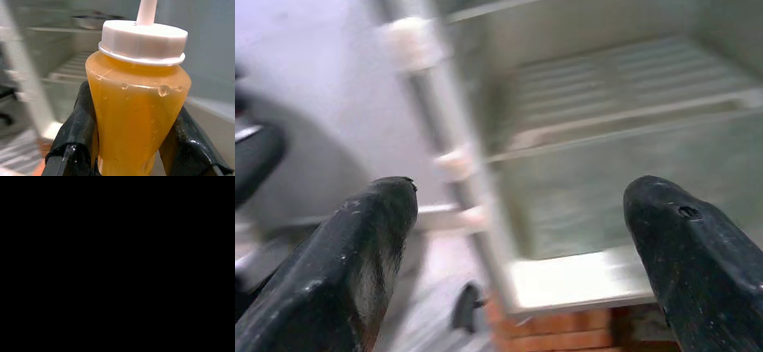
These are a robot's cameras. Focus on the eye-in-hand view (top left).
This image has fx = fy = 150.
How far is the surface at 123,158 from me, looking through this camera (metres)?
Around 0.070 m
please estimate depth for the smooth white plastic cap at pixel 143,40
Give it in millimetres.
Around 53 mm
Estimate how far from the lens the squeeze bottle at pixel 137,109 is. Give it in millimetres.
Around 56 mm
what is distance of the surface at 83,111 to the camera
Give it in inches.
Around 2.4 in
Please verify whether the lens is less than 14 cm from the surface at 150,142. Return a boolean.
True
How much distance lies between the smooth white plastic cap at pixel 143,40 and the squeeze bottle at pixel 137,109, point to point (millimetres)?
Around 26 mm
